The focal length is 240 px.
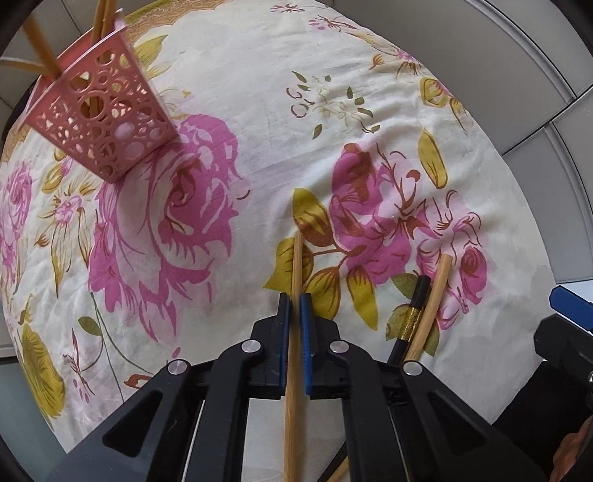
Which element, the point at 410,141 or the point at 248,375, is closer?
the point at 248,375

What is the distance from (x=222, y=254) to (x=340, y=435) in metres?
0.137

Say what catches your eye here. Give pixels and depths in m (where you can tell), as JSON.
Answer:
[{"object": "pink perforated holder", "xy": [102, 120]}, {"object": "wooden chopstick", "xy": [297, 262], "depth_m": 0.129}, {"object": "black chopstick", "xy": [415, 311], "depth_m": 0.122}]

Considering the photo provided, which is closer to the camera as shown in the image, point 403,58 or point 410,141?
point 410,141

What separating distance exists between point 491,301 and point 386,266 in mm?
98

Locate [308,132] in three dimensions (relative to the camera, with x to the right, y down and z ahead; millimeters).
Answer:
(8, -73, 147)

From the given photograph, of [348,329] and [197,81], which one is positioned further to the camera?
[197,81]

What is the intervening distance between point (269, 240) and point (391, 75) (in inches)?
7.25

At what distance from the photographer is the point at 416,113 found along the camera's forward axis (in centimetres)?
15.4

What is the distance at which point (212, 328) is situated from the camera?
0.400ft

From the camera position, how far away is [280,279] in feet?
0.421

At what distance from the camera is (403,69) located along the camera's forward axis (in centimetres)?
16.6

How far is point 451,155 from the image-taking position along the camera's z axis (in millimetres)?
147

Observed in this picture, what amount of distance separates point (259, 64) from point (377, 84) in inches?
4.04

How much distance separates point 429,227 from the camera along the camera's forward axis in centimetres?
13.6

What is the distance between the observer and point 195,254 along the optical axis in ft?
0.426

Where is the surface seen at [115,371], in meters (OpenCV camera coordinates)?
(-0.129, 0.092, 0.110)

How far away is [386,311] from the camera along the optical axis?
126 mm
